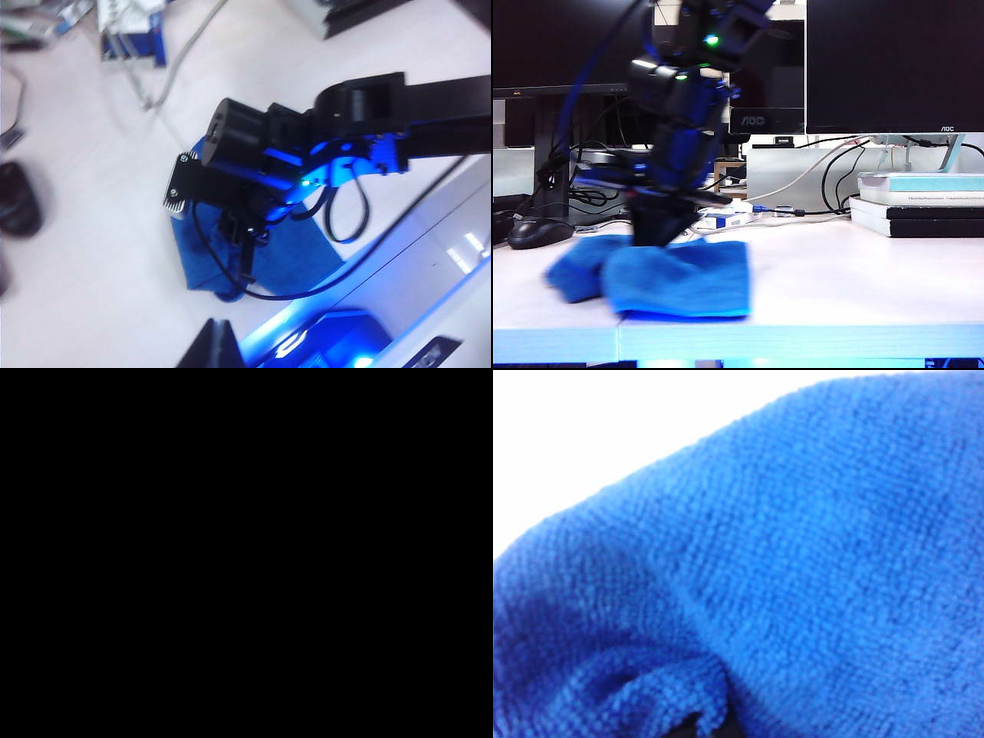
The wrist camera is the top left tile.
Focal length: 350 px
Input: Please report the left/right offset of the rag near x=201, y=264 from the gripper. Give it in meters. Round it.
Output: 0.05 to the left
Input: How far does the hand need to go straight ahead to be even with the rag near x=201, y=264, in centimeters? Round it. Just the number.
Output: 25
